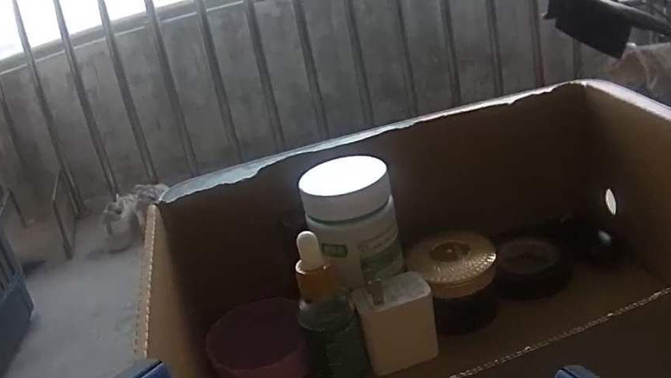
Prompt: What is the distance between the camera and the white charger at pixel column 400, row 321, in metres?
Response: roughly 0.376 metres

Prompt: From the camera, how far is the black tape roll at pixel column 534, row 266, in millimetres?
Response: roughly 423 millimetres

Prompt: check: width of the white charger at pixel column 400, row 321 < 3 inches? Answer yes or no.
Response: yes

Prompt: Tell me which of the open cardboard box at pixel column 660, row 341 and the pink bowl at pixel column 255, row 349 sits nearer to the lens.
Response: the open cardboard box

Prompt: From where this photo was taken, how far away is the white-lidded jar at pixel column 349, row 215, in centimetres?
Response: roughly 37.0 centimetres

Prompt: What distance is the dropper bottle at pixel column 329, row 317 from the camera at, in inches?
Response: roughly 14.3 inches

